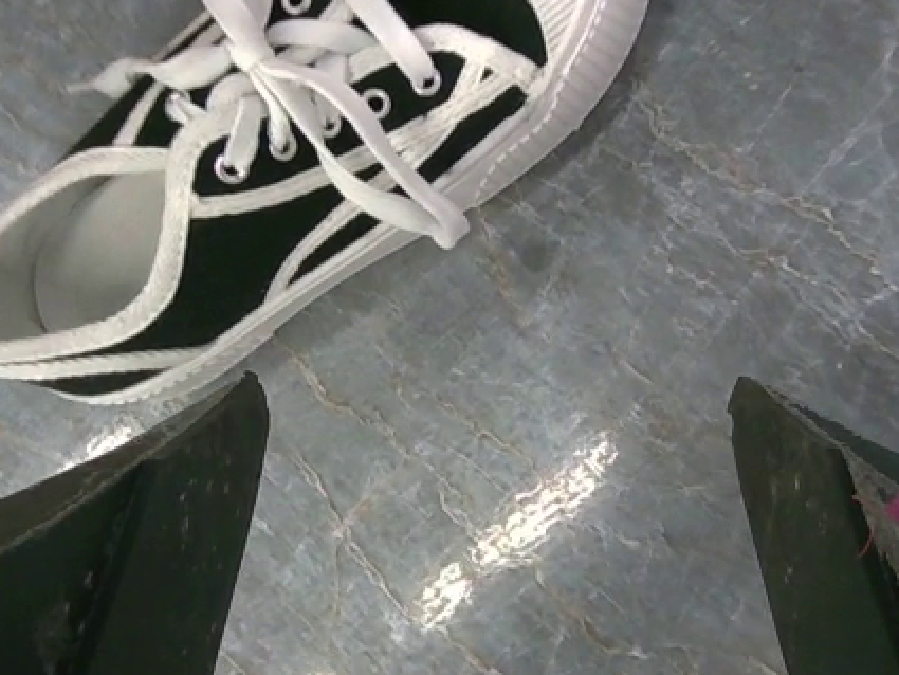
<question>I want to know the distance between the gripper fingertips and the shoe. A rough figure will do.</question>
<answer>about 12 centimetres</answer>
